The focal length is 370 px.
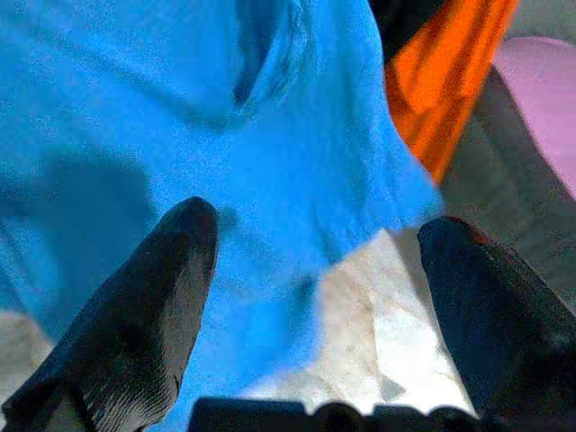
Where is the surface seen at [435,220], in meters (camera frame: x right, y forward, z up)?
(0.040, 0.098, -0.002)

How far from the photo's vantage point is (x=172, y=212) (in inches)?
3.55

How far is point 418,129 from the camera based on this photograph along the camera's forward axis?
0.721 metres

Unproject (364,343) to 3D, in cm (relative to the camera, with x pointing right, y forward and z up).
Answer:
(17.7, 82.4, -29.3)

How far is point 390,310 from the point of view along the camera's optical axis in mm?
875

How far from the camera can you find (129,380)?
6.0 centimetres

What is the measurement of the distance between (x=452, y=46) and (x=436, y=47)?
2.4cm

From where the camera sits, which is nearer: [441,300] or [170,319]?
[170,319]

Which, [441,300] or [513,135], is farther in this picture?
[513,135]

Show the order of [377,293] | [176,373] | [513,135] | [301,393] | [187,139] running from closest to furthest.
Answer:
[176,373], [187,139], [513,135], [301,393], [377,293]

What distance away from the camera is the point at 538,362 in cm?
6.1

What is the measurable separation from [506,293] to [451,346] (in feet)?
0.081

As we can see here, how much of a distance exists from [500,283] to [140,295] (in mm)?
67

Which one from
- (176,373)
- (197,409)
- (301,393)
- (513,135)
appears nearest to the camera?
(197,409)

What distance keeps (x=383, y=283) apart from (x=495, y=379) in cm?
87.2

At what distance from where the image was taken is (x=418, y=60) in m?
0.642

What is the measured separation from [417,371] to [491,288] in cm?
84.1

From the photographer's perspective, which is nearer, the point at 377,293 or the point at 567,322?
the point at 567,322

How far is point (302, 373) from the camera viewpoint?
2.524ft

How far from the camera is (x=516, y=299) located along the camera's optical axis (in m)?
0.067

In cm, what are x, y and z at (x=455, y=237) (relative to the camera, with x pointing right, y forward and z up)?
(4.0, 8.6, -0.6)

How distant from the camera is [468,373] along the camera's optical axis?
0.079m

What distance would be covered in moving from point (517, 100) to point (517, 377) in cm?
70.5
